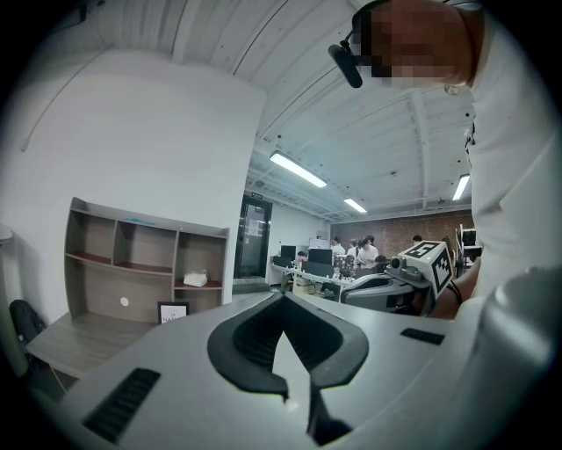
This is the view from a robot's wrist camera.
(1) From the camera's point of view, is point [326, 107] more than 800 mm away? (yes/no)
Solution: yes
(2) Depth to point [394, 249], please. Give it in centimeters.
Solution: 359 cm
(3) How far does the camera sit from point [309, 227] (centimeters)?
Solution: 509 cm
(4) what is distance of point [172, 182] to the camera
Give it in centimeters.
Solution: 63 cm
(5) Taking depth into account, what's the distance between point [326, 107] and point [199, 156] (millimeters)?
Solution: 1549 mm
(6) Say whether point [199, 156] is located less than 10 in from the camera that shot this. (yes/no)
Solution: no
